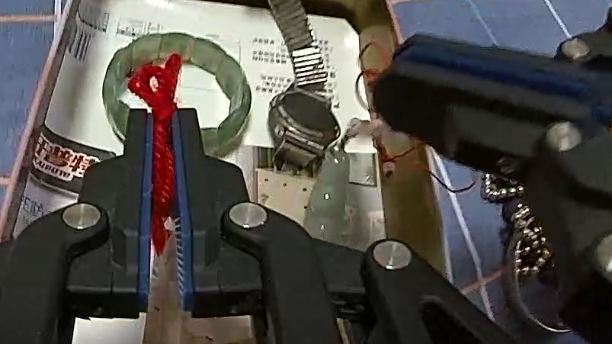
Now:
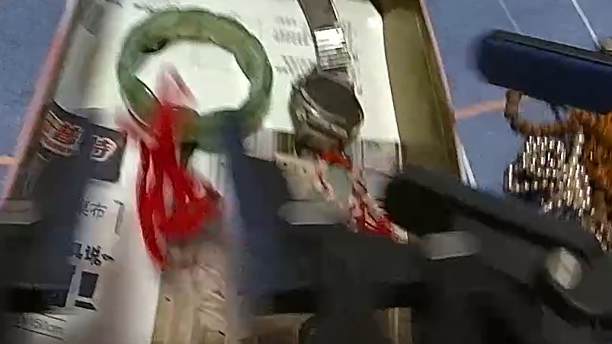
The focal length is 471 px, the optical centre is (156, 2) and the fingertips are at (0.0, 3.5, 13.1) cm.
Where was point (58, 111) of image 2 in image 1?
[48, 134]
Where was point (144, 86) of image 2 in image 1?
[128, 108]
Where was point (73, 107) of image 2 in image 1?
[62, 130]
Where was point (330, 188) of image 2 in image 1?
[310, 200]
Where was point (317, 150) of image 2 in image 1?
[296, 164]
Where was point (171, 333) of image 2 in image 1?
[161, 340]
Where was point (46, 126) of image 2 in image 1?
[37, 149]
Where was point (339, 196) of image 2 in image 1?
[318, 207]
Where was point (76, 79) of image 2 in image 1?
[64, 103]
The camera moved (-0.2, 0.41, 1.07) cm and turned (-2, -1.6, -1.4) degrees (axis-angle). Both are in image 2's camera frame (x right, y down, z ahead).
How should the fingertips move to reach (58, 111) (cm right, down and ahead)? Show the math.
Match in image 1: (48, 134)
Lens distortion: small
Corrected for the turn = (48, 134) rotated by (2, 1.6, 1.4) degrees = (60, 113)
Disparity in x = 60 - 58 = 2 px, too small to triangulate
Estimated depth: about 17.2 cm
Right of the camera: about -3.7 cm
Down from the camera: about 4.1 cm
From the fingertips = (right, down, depth) - fingertips = (-3.7, 4.1, 17.2) - (0.0, 3.5, 13.1) = (-3.7, 0.6, 4.1) cm
Between the fingers? no
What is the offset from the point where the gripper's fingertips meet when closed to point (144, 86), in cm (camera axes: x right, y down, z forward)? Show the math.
Match in image 1: (128, 108)
Lens distortion: small
Corrected for the turn = (128, 108) rotated by (2, 1.6, 1.4) degrees = (139, 90)
Disparity in x = 139 - 144 = -5 px, too small to triangulate
Estimated depth: about 18.5 cm
Right of the camera = (x - centre x) * depth / focal length = (144 - 156) * 18.5 / 471 = -0.5 cm
Down from the camera = (y - centre y) * depth / focal length = (86 - 2) * 18.5 / 471 = 3.3 cm
From the fingertips = (right, down, depth) - fingertips = (-0.5, 3.3, 18.5) - (0.0, 3.5, 13.1) = (-0.5, -0.2, 5.4) cm
Between the fingers? no
